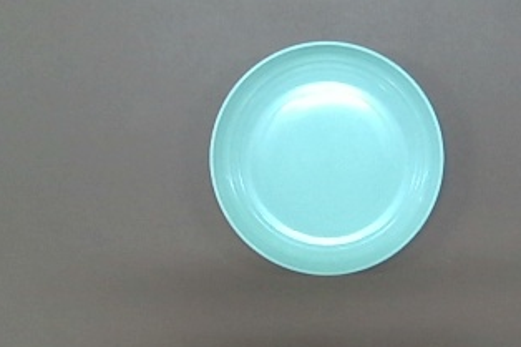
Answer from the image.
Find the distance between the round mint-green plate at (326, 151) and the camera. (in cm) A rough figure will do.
56
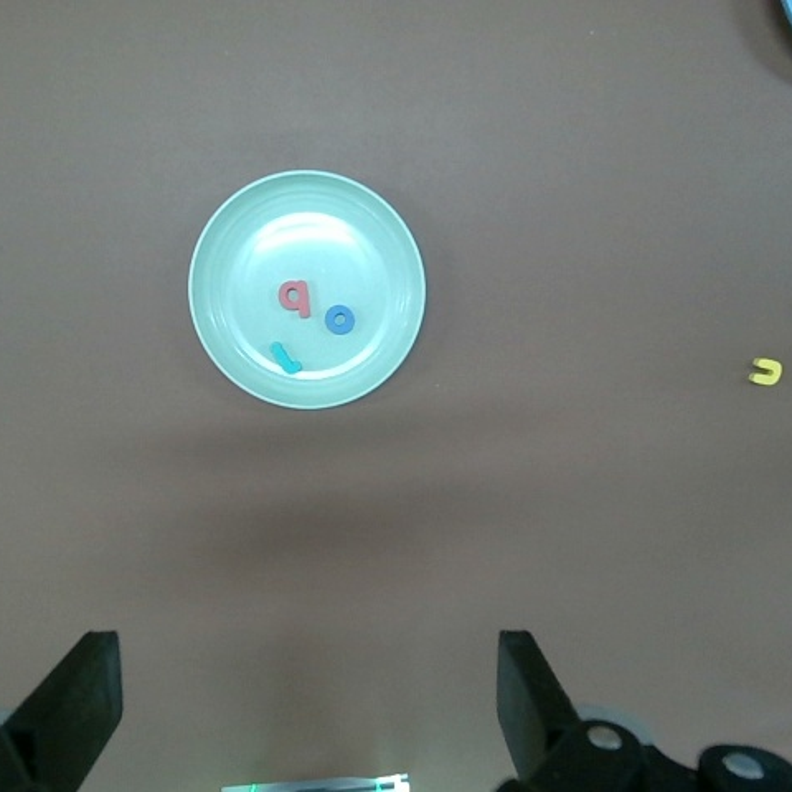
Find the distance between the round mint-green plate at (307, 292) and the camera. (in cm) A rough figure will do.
55
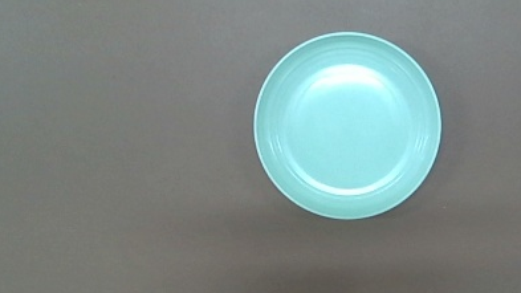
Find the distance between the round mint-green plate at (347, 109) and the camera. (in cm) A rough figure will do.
56
